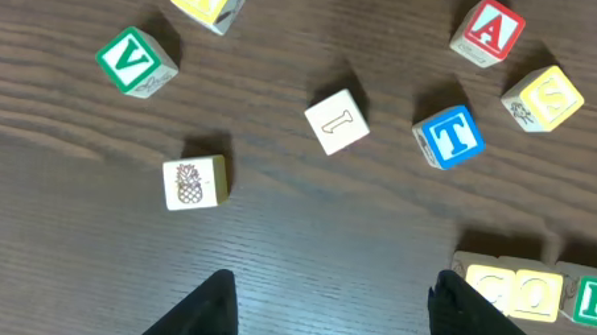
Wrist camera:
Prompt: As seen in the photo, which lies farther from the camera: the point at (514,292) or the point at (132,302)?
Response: The point at (132,302).

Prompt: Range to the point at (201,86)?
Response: 289 millimeters.

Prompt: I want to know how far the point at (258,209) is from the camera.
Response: 293 millimeters.

